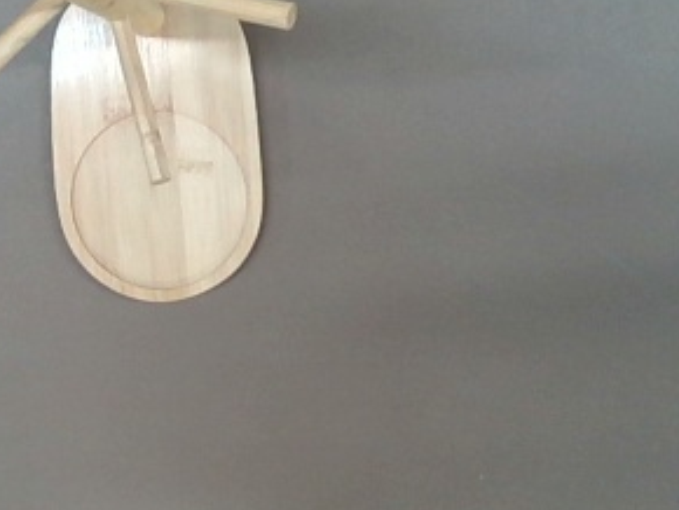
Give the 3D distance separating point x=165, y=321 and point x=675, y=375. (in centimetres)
35.5
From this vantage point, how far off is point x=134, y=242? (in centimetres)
59.4
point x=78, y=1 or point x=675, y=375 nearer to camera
point x=78, y=1
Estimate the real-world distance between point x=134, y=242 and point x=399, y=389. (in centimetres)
21.0
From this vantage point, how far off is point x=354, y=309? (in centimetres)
63.2
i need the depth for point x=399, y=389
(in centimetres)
64.6
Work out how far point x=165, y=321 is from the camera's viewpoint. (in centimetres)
61.8
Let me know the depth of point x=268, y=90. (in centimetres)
59.9
